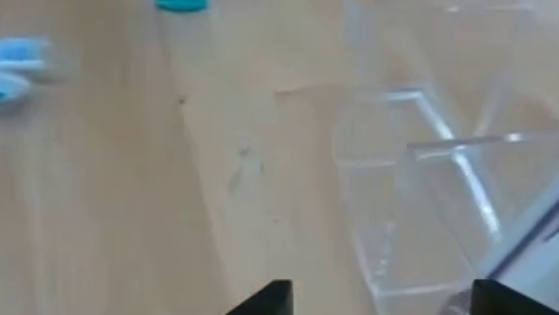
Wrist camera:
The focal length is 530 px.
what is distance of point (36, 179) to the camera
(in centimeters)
It's 25 cm away.
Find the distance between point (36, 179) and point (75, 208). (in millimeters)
Estimated: 27 mm.
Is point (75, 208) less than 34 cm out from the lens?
Yes.
